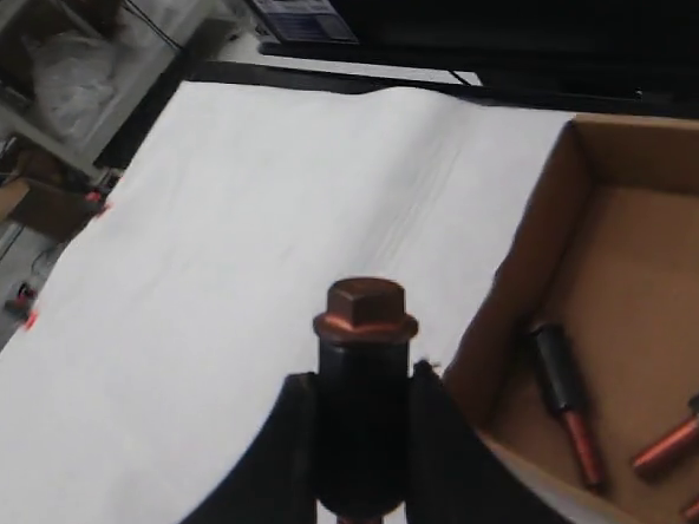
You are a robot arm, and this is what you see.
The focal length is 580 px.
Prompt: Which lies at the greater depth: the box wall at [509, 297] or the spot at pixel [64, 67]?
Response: the spot at pixel [64, 67]

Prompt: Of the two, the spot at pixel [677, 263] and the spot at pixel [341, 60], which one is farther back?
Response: the spot at pixel [341, 60]

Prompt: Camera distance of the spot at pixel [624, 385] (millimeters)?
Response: 258 millimetres

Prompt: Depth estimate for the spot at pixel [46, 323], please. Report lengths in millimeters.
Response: 580 millimetres

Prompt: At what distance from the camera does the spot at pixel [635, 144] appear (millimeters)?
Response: 260 millimetres

